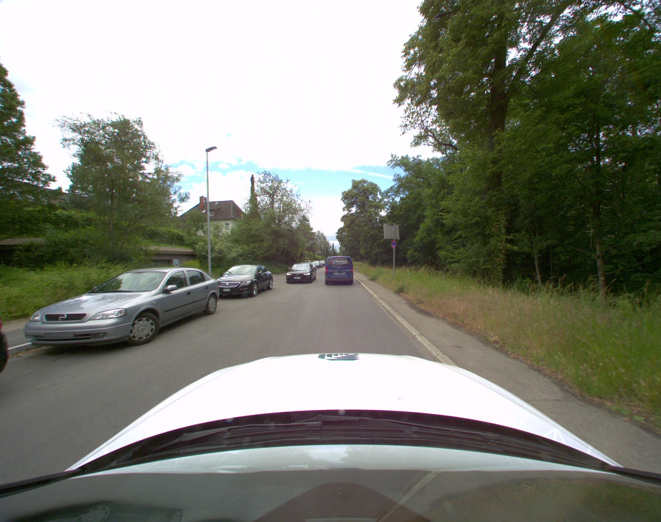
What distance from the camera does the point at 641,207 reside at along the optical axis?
32.1 ft

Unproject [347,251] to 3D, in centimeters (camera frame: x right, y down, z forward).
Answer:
(269, -164, 5495)

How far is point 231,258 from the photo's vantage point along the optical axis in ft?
93.5

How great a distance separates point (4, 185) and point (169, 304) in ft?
50.2

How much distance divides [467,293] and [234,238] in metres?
33.9

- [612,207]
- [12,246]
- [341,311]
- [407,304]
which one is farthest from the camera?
[12,246]

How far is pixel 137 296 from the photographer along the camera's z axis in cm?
485

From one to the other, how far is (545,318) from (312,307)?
6.01 metres

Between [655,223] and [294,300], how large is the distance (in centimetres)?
1311

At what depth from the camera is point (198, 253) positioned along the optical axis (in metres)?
28.6

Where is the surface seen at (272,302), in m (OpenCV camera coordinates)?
(-2.37, 1.62, 9.45)

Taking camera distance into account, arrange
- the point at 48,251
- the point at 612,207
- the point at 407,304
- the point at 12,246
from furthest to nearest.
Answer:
the point at 12,246, the point at 48,251, the point at 612,207, the point at 407,304

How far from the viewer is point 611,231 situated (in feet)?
37.5

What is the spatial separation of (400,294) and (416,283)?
905 mm

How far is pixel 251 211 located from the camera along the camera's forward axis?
34510mm

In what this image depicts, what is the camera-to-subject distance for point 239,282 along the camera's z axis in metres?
10.3

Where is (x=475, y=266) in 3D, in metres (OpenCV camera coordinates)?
(4.89, 0.25, 8.62)

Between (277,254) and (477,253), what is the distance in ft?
93.1

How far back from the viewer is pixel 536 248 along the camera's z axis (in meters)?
14.2

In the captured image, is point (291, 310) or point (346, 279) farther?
point (346, 279)

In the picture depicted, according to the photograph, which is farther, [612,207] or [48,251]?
[48,251]

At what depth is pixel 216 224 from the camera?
39.2m

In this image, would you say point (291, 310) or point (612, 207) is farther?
point (612, 207)
